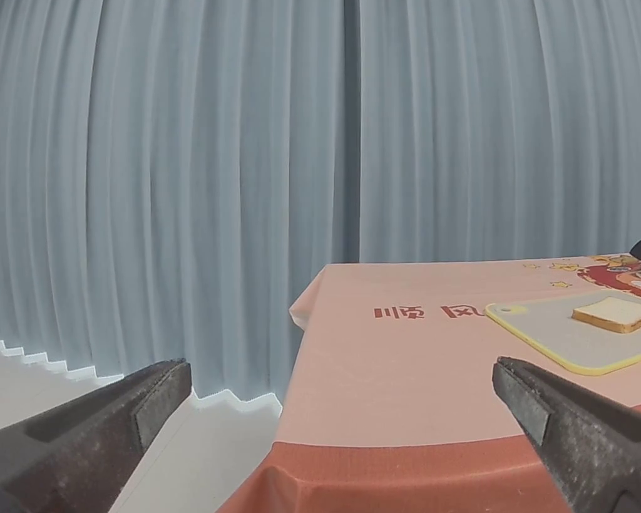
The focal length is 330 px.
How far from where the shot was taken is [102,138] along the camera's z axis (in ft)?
3.985

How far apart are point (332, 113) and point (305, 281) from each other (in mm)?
633

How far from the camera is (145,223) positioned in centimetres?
126.3

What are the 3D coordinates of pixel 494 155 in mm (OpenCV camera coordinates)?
(669, -373, 1106)

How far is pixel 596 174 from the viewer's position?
1.069 metres

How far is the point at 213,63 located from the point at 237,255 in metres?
0.780

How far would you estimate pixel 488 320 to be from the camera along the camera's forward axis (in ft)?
1.211

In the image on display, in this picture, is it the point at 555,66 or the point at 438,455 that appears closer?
the point at 438,455

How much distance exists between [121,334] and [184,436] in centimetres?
54.4

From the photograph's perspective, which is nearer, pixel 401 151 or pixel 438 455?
pixel 438 455

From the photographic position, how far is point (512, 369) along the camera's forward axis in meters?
0.089

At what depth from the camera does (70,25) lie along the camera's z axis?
3.681ft

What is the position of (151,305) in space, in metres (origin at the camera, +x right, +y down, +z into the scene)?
(-0.720, 0.226, 1.319)

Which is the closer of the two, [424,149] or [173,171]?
[424,149]

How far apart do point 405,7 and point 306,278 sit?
1.134 m

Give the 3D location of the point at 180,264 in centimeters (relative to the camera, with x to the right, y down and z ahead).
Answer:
(-57.6, 4.1, 129.5)

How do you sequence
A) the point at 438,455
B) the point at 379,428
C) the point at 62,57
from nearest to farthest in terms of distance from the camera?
the point at 438,455, the point at 379,428, the point at 62,57

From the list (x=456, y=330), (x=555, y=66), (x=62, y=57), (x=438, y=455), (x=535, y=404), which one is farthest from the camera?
(x=62, y=57)

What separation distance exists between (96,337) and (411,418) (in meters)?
1.662

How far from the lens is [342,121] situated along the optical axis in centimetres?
111.7

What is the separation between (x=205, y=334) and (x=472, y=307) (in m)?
1.202

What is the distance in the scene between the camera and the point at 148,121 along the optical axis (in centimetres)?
117.7

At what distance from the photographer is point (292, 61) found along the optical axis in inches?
42.76
